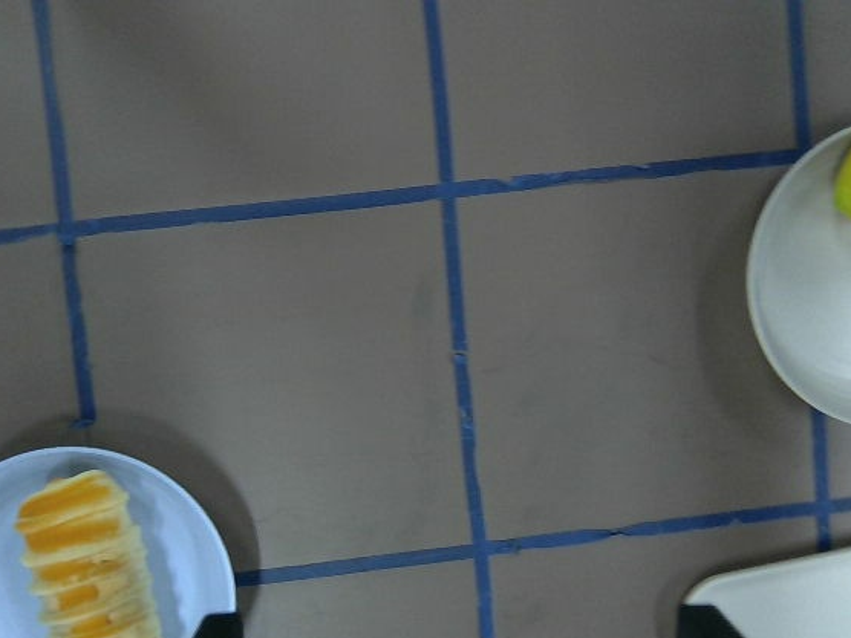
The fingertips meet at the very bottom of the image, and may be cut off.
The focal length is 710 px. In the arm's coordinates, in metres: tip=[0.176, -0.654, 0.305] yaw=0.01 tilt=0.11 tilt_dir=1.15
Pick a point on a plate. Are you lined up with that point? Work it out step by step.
Plate: pixel (816, 266)
Spot straight below the gripper: (401, 450)
Error right in the picture ~ 0.274 m
Error up in the picture ~ 0.114 m
Picture right, in the arm's axes = (cos(yaw), sin(yaw)) = (cos(0.01), sin(0.01)) = (1.000, 0.010)
Picture up, in the arm's axes = (-sin(yaw), cos(yaw)) = (-0.010, 1.000)
Move = error right * picture right + error up * picture up = 0.274 * (1.000, 0.010) + 0.114 * (-0.010, 1.000) = (0.273, 0.117) m
New position = tip + move = (0.176, -0.654) + (0.273, 0.117) = (0.449, -0.537) m
Length of the move = sqrt(0.273**2 + 0.117**2) = 0.297 m
Lined up (within 0.02 m)? 0.297 >= 0.02, so no
